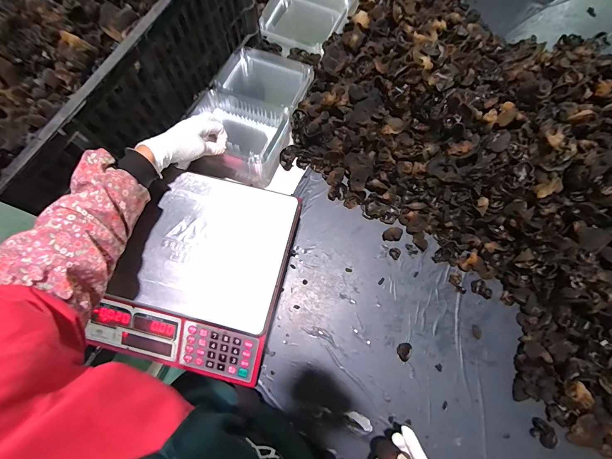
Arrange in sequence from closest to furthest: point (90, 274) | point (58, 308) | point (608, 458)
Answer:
point (58, 308), point (90, 274), point (608, 458)

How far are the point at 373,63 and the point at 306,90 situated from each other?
135 mm

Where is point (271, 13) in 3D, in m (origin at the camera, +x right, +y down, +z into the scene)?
(-0.078, -0.484, 0.715)

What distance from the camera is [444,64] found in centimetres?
54.7

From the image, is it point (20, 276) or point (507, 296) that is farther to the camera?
point (507, 296)

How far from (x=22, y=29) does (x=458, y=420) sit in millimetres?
855

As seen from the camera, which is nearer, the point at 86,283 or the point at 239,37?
the point at 86,283

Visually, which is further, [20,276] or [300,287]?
[300,287]

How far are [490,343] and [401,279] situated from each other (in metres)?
0.181

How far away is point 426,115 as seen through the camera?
1.803ft

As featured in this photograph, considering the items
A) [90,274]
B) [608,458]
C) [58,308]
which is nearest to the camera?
[58,308]

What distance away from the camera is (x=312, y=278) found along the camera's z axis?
58.7 cm

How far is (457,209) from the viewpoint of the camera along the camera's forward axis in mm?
563

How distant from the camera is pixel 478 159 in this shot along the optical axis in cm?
51.9

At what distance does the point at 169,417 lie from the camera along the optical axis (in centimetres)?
28.7

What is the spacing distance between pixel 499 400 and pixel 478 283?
19.3 centimetres

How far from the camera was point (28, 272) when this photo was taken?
31.3 centimetres

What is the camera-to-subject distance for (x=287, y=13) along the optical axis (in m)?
0.738

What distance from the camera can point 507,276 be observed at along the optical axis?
1.852ft

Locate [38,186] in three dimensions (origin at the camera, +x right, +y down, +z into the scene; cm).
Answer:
(-35.5, -5.7, 42.5)

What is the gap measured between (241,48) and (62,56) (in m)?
0.335

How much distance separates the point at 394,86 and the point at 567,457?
664mm

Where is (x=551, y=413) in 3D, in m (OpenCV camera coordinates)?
(0.398, 0.299, 0.518)
